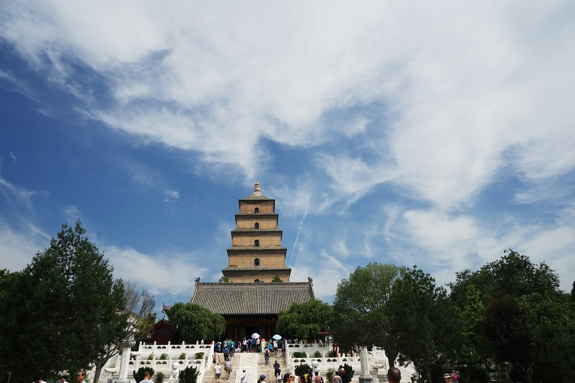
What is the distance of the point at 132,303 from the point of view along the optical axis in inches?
1165

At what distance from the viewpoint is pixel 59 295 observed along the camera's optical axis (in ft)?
41.9

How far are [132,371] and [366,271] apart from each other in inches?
581

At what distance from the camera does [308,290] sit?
128 feet

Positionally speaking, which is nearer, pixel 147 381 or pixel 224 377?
pixel 147 381

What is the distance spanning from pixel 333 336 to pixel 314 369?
6341 millimetres

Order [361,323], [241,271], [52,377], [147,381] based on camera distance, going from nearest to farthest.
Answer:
1. [147,381]
2. [52,377]
3. [361,323]
4. [241,271]

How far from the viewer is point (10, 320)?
1245cm

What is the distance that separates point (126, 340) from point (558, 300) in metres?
28.4

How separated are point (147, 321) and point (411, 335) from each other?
19.3 meters

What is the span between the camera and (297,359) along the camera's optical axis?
71.4 ft

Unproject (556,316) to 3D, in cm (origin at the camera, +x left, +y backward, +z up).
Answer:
(-1316, -2027, -613)

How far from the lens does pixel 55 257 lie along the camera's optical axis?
13531mm

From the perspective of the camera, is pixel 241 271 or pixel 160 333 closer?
pixel 160 333

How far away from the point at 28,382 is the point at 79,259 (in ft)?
12.8

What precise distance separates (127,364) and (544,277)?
37115 millimetres

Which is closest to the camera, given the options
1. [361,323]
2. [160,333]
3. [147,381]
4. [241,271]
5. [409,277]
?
[147,381]

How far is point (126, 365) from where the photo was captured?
18.5 meters

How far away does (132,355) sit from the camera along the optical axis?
21938mm

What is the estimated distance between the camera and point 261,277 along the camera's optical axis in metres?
42.3

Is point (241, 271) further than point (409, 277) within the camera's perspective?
Yes

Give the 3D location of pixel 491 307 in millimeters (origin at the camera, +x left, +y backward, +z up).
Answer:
(-8370, -16969, -4739)

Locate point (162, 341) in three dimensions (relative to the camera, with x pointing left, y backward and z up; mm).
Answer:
(9005, -29891, -10803)
